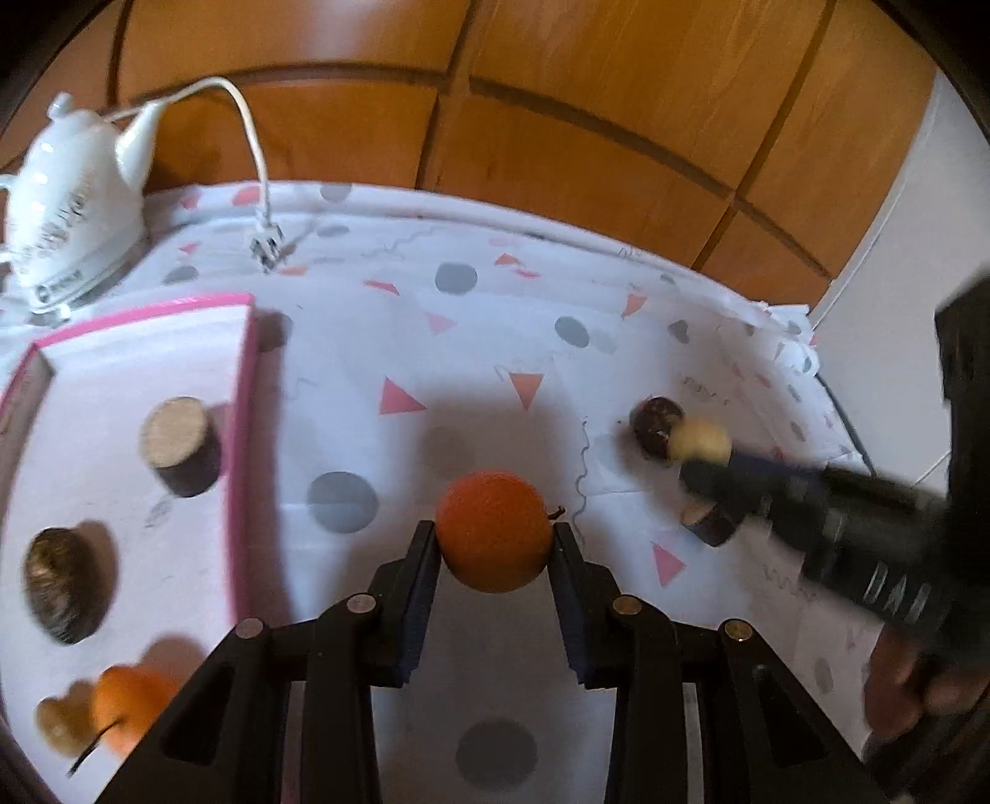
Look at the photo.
The side of the image the dark round fruit at (658, 414) must move toward to reach the orange at (493, 526) is the left.
Pushing the dark round fruit at (658, 414) to the orange at (493, 526) moves it, in depth from the camera, closer
